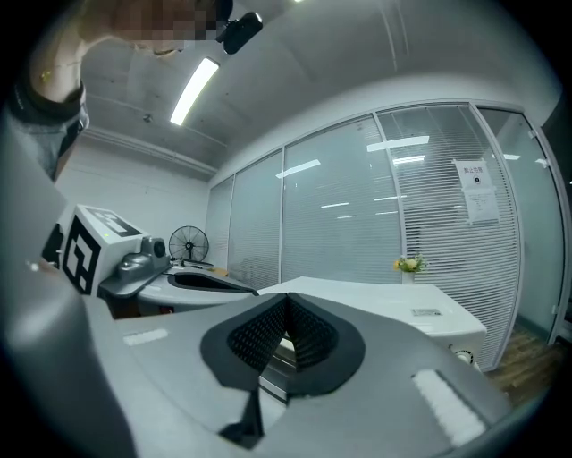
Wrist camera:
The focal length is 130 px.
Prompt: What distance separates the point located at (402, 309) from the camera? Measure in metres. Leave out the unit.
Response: 0.16

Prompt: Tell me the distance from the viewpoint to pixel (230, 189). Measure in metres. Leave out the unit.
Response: 2.27

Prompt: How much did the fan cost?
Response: Can't tell from the photo.

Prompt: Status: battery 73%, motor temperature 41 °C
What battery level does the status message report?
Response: The battery level is reported as 73%.

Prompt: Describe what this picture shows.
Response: A fisheye view over a grey gripper with black ridged jaws shows an office-like room with white tables, a black fan, a box with a black-and-white marker and glass partitions with blinds.

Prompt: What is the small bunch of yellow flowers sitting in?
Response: The flowers are in a small white pot or vase.

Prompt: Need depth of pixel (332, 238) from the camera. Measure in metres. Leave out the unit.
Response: 1.11

